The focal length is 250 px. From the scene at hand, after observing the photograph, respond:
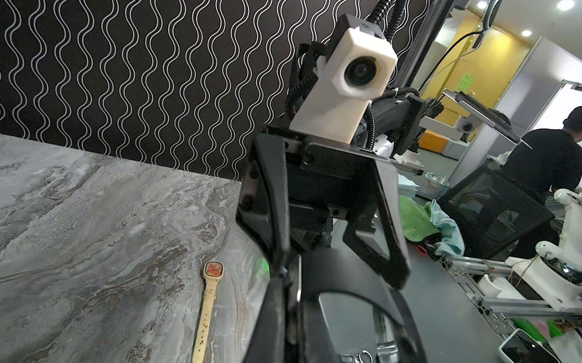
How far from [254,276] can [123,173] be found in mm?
370

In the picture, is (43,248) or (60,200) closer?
(43,248)

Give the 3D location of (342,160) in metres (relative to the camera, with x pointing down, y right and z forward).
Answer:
(-0.015, 0.038, 0.185)

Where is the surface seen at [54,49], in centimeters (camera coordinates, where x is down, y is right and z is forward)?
(-26.5, -50.3, 51.9)

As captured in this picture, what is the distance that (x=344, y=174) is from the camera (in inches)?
7.51

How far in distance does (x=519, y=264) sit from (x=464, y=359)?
50.7 centimetres

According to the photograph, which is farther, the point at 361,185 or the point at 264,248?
the point at 361,185

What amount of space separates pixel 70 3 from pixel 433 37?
80.8cm

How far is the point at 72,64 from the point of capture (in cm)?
53.9

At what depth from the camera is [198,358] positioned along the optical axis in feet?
1.159

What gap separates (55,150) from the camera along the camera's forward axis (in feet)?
1.826

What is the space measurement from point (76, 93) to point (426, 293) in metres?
0.920

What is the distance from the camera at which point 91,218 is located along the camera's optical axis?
0.461m

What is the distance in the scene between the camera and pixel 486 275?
724 millimetres

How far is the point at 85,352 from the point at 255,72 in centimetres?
54.4

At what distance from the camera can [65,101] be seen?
577mm

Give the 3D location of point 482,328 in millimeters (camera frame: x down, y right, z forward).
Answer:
(302, 427, 593)

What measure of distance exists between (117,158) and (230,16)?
0.411 m

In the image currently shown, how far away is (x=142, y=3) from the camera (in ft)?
1.629

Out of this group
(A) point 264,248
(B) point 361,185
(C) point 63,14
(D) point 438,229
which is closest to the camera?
(A) point 264,248

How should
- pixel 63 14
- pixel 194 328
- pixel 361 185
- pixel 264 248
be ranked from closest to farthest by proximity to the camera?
pixel 264 248 < pixel 361 185 < pixel 194 328 < pixel 63 14

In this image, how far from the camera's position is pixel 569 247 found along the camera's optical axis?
0.765m
